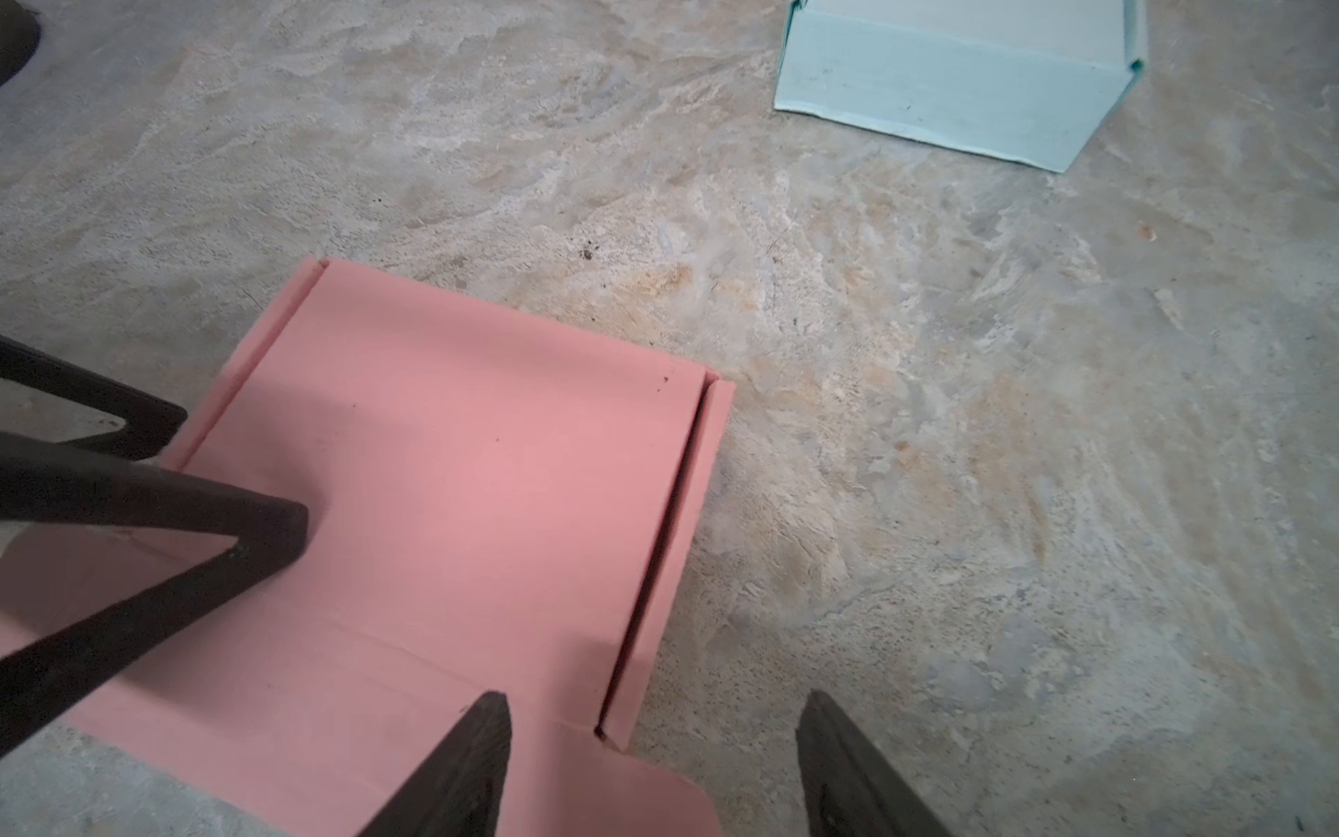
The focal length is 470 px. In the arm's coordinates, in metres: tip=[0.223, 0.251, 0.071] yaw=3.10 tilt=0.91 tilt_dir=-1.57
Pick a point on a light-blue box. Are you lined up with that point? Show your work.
Light-blue box: pixel (1001, 79)
Going straight down, the gripper lands at: (644, 715)
Offset right in the image ~ 0.166 m
Offset up in the image ~ 0.242 m
Image right, in the arm's axes = (cos(yaw), sin(yaw)) = (cos(3.10), sin(3.10)) = (-0.999, 0.042)
Image up, in the arm's axes = (-sin(yaw), cos(yaw)) = (-0.042, -0.999)
Move = offset right * image right + offset up * image up = 0.166 * (-0.999, 0.042) + 0.242 * (-0.042, -0.999) = (-0.176, -0.235) m
Goal = tip + move = (0.223, 0.251) + (-0.176, -0.235) = (0.047, 0.016) m
Distance to move = sqrt((-0.176)**2 + (-0.235)**2) = 0.294 m
Lined up (within 0.02 m)? 0.294 >= 0.02, so no
